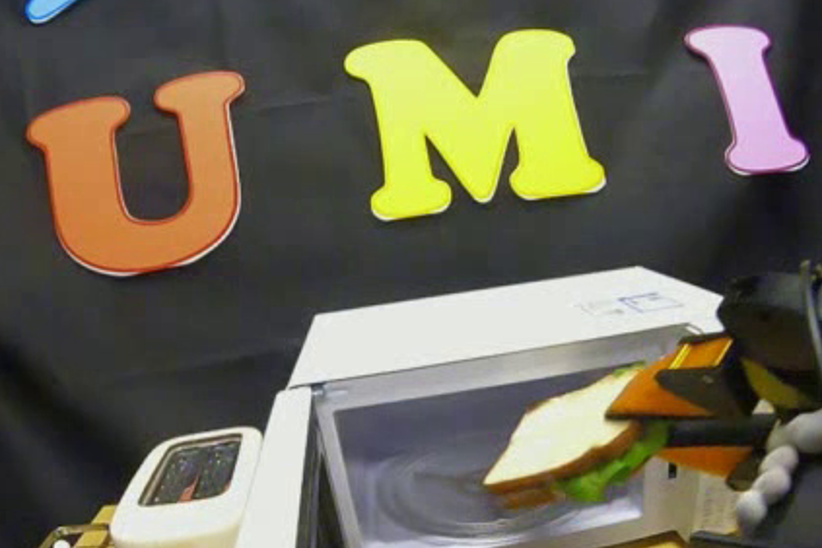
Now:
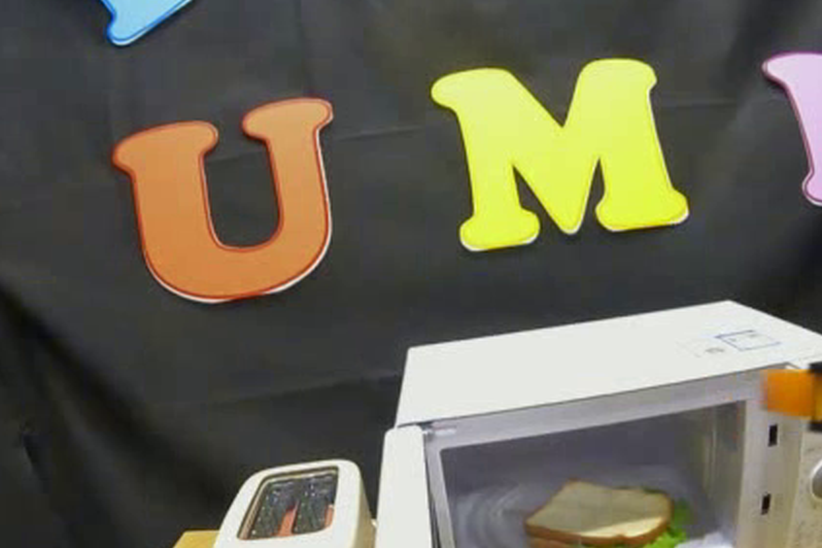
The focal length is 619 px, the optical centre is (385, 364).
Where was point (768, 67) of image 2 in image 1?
[691, 39]
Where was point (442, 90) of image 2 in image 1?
[355, 61]
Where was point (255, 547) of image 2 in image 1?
[155, 513]
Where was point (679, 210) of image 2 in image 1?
[595, 179]
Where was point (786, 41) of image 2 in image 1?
[710, 14]
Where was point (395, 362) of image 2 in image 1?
[301, 330]
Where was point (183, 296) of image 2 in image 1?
[94, 270]
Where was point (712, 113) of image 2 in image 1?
[631, 84]
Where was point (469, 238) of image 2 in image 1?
[379, 207]
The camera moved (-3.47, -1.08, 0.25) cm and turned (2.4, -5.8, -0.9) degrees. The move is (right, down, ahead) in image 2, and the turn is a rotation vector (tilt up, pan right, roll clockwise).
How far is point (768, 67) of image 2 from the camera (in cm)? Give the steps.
In image 1: (691, 39)
Lens distortion: too large to triangulate
Estimated depth ≈ 72.4 cm
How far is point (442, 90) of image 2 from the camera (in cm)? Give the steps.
In image 1: (355, 61)
Lens distortion: too large to triangulate
Estimated depth ≈ 76.4 cm
